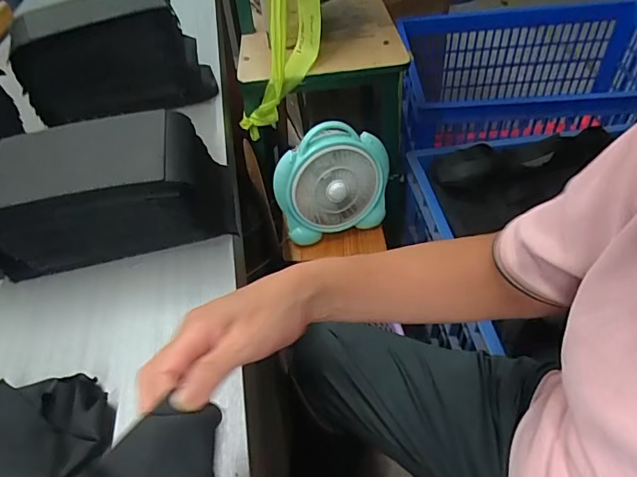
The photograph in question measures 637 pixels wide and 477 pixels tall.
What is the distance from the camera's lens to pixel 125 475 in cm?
26.4

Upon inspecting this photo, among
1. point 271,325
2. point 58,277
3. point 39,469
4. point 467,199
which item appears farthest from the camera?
point 467,199

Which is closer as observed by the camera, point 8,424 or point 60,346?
point 8,424

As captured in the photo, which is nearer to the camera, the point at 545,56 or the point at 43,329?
the point at 43,329

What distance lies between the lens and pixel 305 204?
95.8cm

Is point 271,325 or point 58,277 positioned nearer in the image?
point 271,325

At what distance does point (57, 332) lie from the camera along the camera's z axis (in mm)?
517

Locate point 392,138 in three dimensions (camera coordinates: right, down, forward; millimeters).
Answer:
(264, -360, 1684)

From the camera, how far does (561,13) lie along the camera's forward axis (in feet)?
5.393

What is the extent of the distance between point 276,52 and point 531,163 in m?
0.562

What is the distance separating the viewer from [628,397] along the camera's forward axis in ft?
0.845

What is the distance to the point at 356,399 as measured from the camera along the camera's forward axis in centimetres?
57.3

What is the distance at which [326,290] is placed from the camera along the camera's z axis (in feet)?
1.169

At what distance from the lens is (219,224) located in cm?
59.1

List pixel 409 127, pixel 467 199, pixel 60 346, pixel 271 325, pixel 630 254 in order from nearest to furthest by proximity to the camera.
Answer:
1. pixel 630 254
2. pixel 271 325
3. pixel 60 346
4. pixel 467 199
5. pixel 409 127

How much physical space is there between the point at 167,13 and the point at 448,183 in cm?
61.0

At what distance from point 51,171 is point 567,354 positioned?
0.558 m

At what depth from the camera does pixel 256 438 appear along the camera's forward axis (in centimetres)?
74.6

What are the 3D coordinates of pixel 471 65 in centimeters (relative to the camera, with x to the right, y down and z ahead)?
(57.3, -64.7, 177.5)

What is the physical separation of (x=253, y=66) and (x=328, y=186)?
294 millimetres

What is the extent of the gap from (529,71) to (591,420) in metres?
1.766

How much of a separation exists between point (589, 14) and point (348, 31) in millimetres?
1085

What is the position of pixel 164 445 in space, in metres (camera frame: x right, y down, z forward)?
(-0.095, 0.128, 0.276)
